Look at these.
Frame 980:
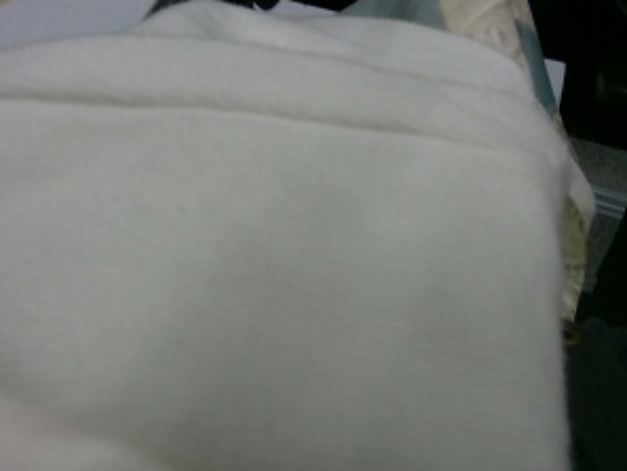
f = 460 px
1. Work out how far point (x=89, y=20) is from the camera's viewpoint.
45.3 cm.
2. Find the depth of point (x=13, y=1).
46.9 cm.
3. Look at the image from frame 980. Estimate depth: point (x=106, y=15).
46.0 cm.
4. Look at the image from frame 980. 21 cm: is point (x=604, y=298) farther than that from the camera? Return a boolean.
True
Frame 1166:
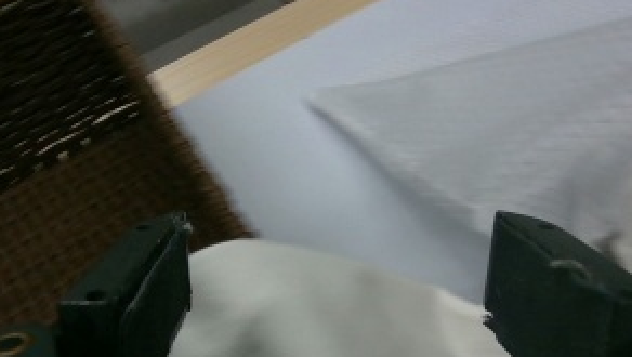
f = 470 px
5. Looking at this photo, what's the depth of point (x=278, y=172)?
32.5 cm.
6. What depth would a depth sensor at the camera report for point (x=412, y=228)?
27.5 cm.
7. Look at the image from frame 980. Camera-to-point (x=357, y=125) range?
9.5 cm.
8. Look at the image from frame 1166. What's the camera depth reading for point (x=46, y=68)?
33.7 cm.
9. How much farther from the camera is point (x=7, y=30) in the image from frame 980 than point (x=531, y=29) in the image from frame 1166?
7.3 cm.
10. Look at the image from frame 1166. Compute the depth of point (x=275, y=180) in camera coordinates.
32.0 cm.
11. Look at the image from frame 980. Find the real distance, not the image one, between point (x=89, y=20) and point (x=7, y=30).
6.8 cm.
